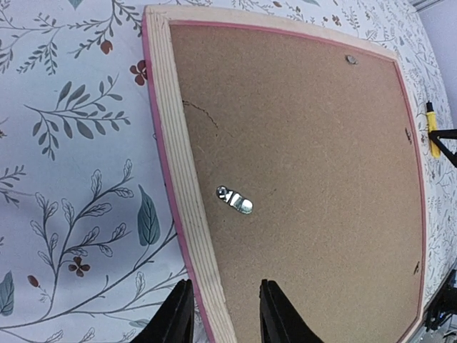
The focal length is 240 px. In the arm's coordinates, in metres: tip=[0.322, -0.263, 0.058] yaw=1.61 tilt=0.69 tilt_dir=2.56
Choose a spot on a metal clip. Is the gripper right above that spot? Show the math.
Metal clip: pixel (226, 194)
Going straight down, the gripper lands at: (200, 268)
Gap right in the picture ≈ 0.019 m
Gap up in the picture ≈ 0.041 m
Picture right, in the arm's axes = (cos(yaw), sin(yaw)) = (cos(1.61), sin(1.61)) = (-0.039, 0.999)
Picture up, in the arm's axes = (-sin(yaw), cos(yaw)) = (-0.999, -0.039)
Move = gap right * picture right + gap up * picture up = 0.019 * (-0.039, 0.999) + 0.041 * (-0.999, -0.039) = (-0.042, 0.017) m
Goal = tip + move = (0.322, -0.263) + (-0.042, 0.017) = (0.280, -0.246) m
Length of the move = sqrt((-0.042)^2 + 0.017^2) = 0.045 m
Lined up (within 0.02 m)? 0.045 >= 0.02, so no
